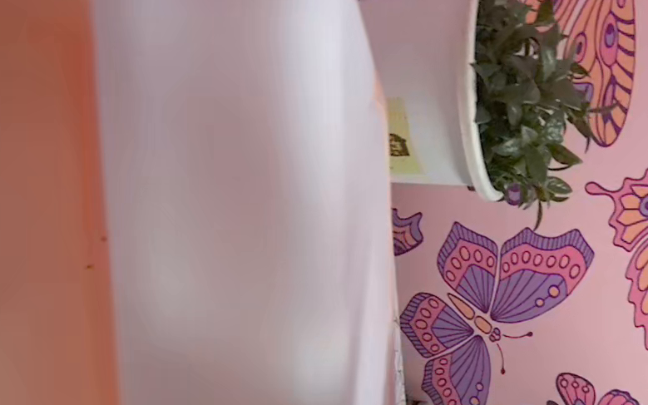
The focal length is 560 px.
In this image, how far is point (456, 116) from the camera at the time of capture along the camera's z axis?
0.384 m

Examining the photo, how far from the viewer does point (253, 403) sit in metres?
0.081

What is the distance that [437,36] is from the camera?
391 millimetres

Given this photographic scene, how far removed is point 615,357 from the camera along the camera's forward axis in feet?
1.825

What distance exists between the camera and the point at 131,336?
0.275 ft

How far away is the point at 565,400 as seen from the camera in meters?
0.593

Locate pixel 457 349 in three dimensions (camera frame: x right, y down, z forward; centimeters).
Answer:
(16.1, 16.8, 65.4)

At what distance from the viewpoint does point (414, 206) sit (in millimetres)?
653

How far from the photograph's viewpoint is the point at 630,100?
0.520m

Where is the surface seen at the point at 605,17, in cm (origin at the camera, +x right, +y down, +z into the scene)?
(27.1, -16.8, 52.3)

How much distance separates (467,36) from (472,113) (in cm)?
4.6

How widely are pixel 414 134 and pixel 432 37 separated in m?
0.062

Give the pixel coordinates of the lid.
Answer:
[244,322]

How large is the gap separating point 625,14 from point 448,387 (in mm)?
436
